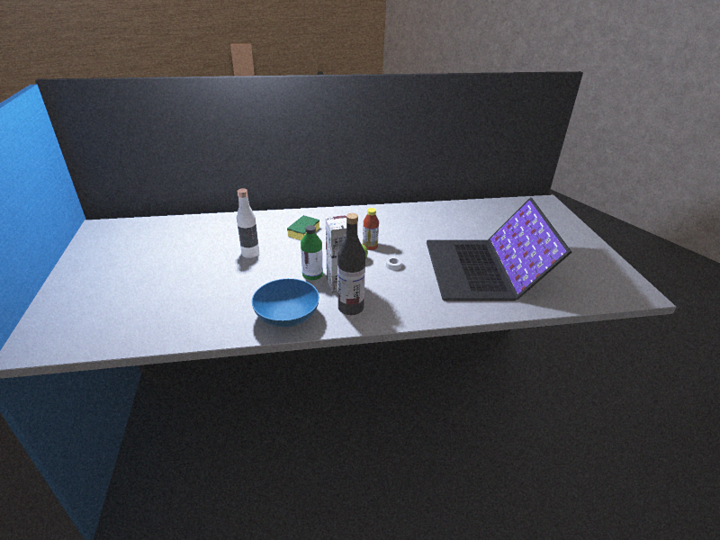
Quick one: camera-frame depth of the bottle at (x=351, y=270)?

The bottle at (x=351, y=270) sits 1.24 metres from the camera.

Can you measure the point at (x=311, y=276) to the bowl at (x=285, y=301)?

The real-world distance between the point at (x=311, y=276) and the bowl at (x=285, y=301) is approximately 0.13 metres.

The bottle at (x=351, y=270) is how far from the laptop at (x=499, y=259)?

The estimated distance from the bottle at (x=351, y=270) to the laptop at (x=499, y=259) is 0.58 metres.

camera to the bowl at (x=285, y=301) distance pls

Seen from the camera, the bowl at (x=285, y=301) lies at a depth of 1.37 metres.

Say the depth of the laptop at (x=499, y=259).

The camera's distance to the laptop at (x=499, y=259) comes out to 1.56 metres.

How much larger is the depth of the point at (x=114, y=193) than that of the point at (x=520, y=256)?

With the point at (x=520, y=256) set to zero depth, the point at (x=114, y=193) sits at 0.28 metres.

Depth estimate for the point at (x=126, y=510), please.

Relative to the camera, the point at (x=126, y=510) sits at a depth of 1.70 metres.

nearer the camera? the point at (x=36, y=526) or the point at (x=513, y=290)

When the point at (x=36, y=526) and the point at (x=513, y=290) are compared by distance to the camera, the closer is the point at (x=513, y=290).

